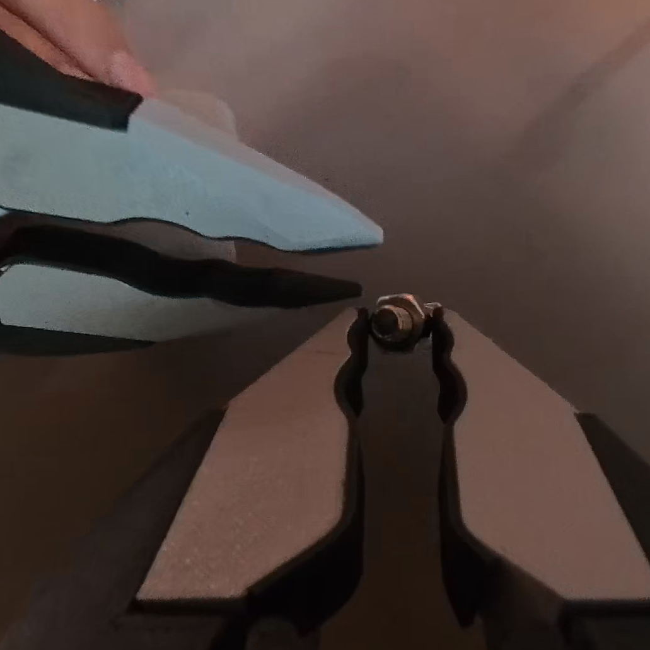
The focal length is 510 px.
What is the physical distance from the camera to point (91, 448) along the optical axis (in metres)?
0.211

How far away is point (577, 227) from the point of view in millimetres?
175

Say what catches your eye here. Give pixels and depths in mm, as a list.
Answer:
- dark bench [649,214]: 168 mm

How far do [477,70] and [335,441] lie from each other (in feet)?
0.612

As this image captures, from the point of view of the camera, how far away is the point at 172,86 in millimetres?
261

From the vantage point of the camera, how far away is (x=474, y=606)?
70 millimetres

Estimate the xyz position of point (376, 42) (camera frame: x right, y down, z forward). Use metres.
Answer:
(0.026, -0.124, 0.232)

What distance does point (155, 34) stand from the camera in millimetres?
276

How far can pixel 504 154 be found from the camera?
19.4cm

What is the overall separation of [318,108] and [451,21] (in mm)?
69

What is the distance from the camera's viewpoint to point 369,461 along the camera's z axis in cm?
17.3

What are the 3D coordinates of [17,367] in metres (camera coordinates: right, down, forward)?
(-0.124, 0.019, 0.235)

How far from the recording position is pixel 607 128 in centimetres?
18.4
